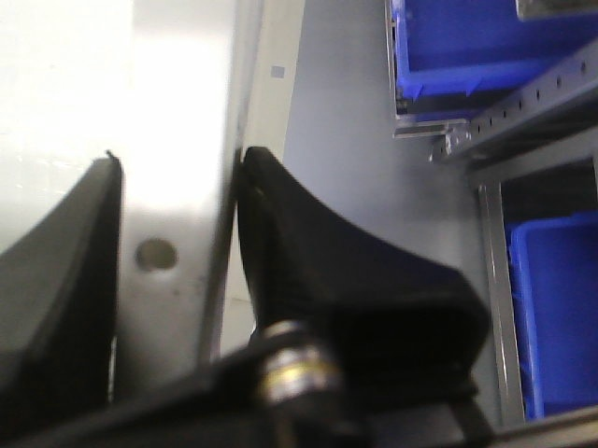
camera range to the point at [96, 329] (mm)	85
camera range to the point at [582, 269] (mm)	769
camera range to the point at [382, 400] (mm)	61
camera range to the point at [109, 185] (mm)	100
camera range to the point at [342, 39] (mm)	1112
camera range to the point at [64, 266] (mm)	74
